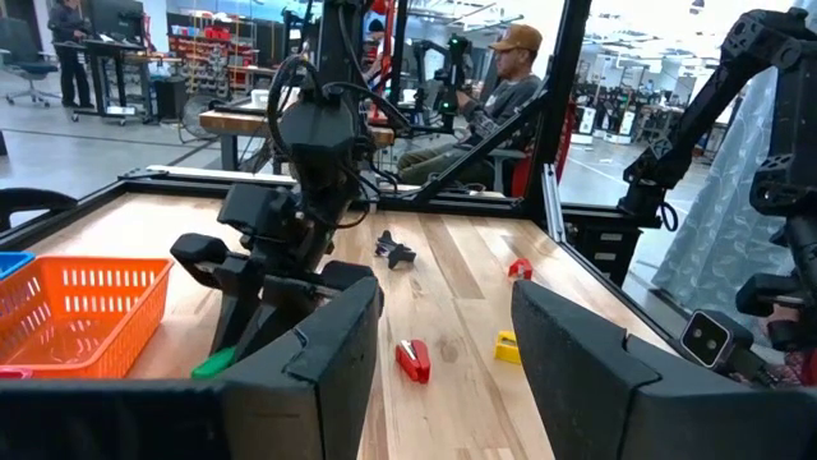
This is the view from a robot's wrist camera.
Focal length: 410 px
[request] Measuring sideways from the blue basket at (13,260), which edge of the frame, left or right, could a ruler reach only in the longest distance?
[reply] right
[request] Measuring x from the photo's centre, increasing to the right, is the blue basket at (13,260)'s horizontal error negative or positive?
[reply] negative
